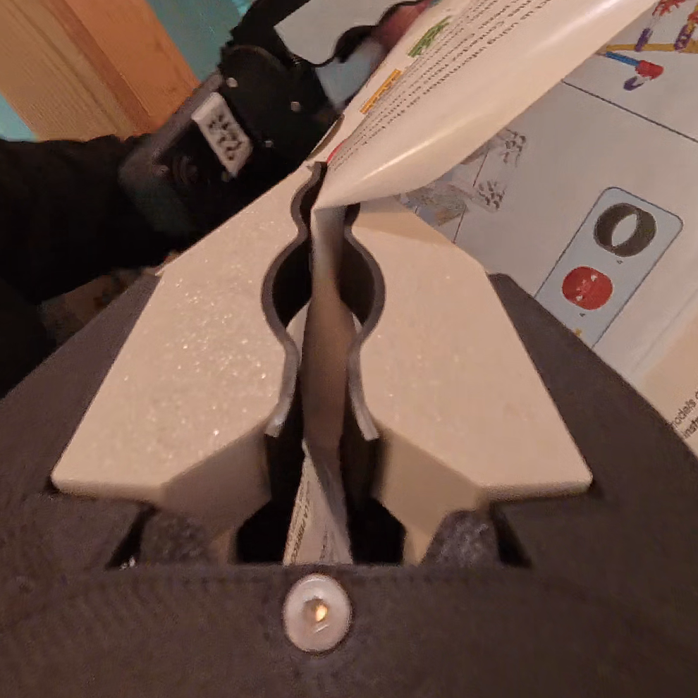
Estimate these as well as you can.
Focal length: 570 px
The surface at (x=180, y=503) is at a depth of 2.7 inches.
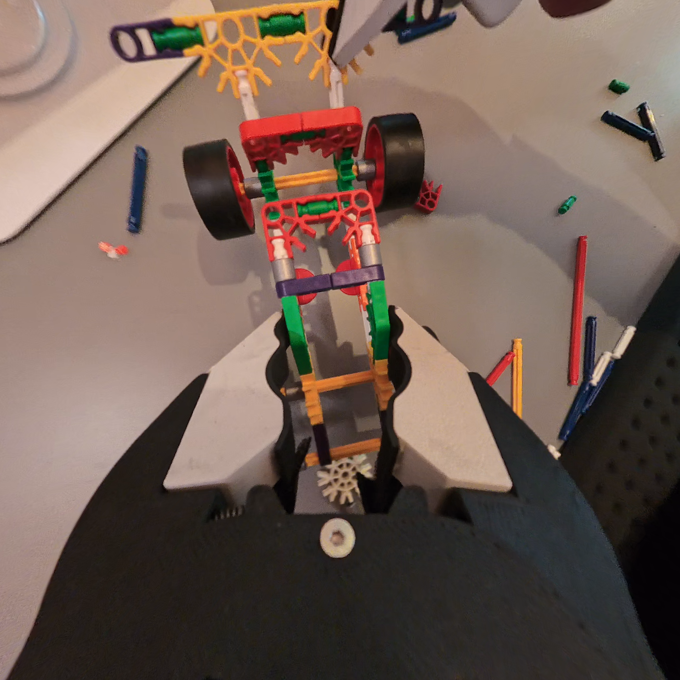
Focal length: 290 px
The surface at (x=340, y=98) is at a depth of 4.8 inches.
